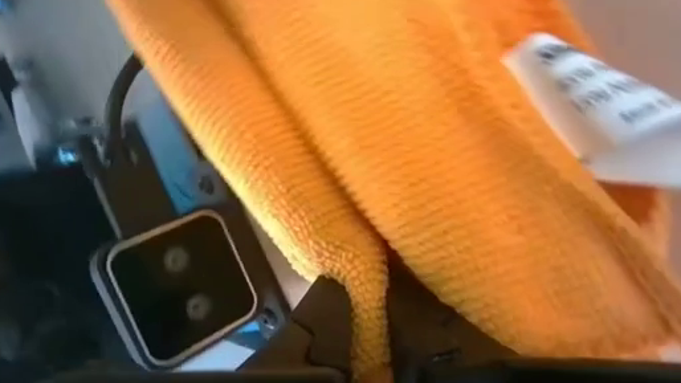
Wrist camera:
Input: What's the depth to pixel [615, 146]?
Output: 2.7 in
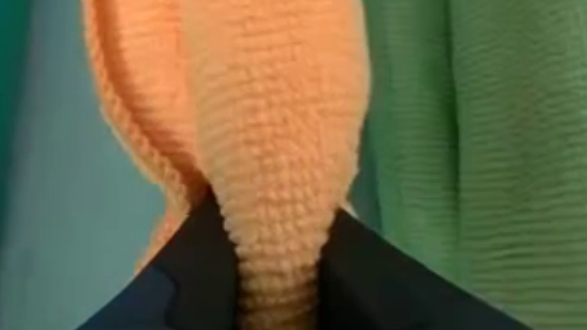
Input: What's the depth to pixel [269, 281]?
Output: 3.2 in
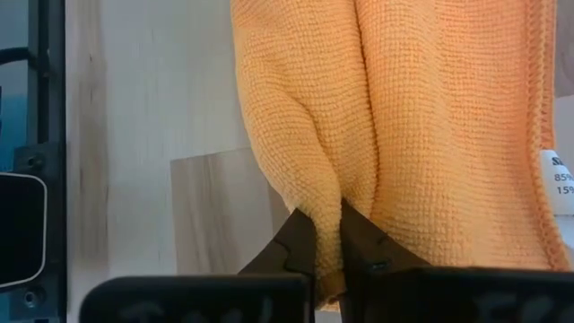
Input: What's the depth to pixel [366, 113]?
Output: 3.8 in
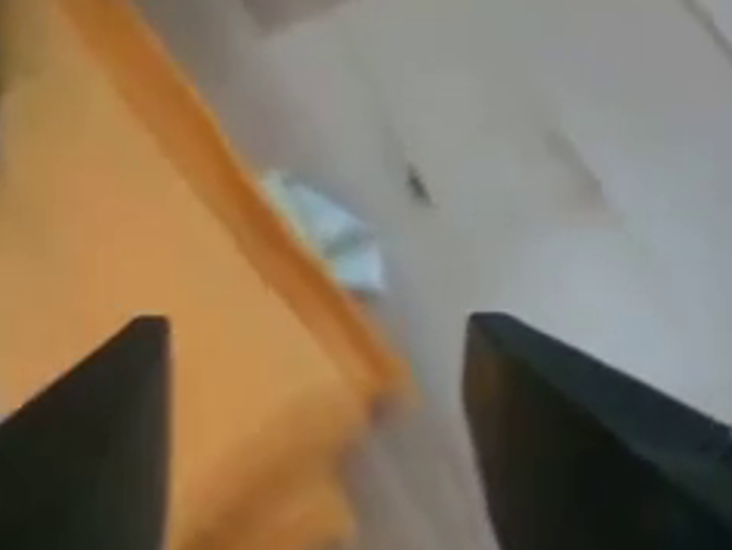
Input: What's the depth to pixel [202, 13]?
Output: 9.0 in
